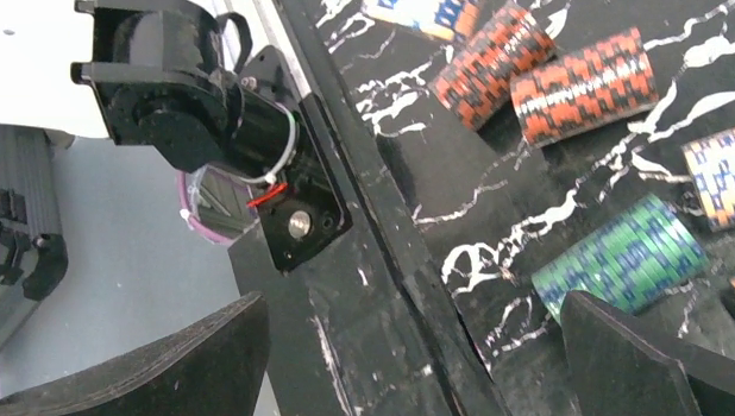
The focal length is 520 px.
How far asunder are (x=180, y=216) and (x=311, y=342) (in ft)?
0.656

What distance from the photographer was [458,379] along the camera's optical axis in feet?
0.946

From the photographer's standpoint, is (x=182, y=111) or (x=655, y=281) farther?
(x=182, y=111)

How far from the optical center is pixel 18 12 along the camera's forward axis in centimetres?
29.2

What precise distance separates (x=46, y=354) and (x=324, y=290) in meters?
0.360

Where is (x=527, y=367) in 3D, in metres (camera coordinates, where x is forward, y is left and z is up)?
(0.260, -0.084, -0.084)

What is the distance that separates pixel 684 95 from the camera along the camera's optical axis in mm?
248

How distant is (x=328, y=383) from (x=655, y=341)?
10.51 inches

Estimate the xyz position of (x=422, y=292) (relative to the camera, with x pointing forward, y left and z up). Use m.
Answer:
(0.318, -0.035, -0.053)

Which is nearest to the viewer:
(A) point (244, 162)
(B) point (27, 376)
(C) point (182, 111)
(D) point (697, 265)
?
(D) point (697, 265)

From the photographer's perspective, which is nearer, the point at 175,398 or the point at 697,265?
the point at 175,398

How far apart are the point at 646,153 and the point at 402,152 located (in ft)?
0.503

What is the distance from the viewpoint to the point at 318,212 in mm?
377

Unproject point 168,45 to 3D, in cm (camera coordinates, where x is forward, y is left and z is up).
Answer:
(30.7, 11.1, 9.1)

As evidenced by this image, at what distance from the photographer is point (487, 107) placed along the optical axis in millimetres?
291

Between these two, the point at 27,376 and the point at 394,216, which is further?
the point at 27,376

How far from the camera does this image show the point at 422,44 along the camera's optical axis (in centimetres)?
36.3

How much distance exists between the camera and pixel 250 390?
0.133 m

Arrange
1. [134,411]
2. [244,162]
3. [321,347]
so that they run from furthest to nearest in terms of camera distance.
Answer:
[244,162], [321,347], [134,411]

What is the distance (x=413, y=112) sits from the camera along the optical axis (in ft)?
1.155

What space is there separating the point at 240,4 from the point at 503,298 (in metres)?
0.393

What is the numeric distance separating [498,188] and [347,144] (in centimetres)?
13.1

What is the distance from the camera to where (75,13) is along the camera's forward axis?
30.5 centimetres
